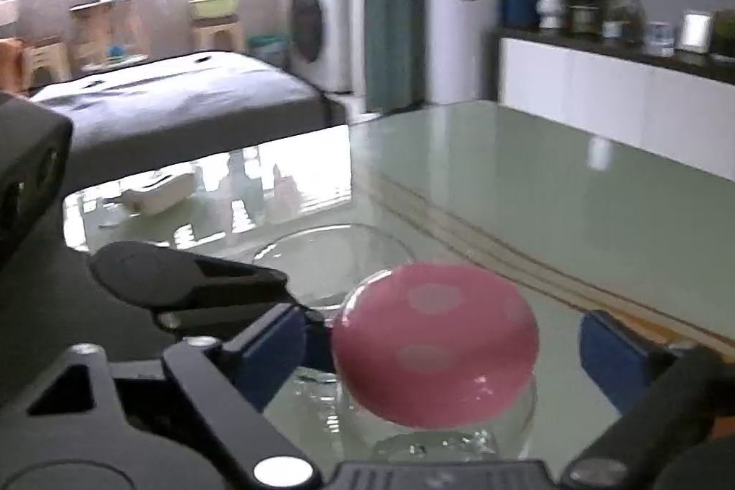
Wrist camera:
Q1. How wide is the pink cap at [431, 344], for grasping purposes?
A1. 63 millimeters

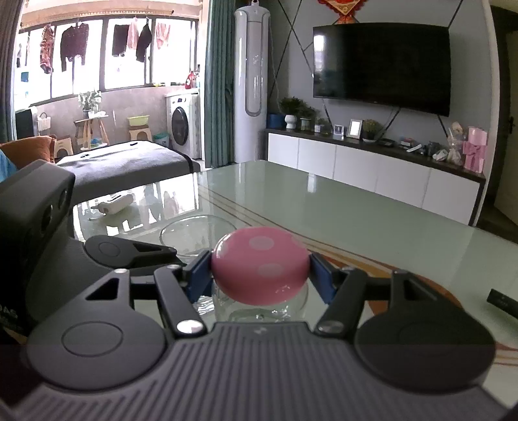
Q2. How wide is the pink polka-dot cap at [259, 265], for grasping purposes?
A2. 50 millimeters

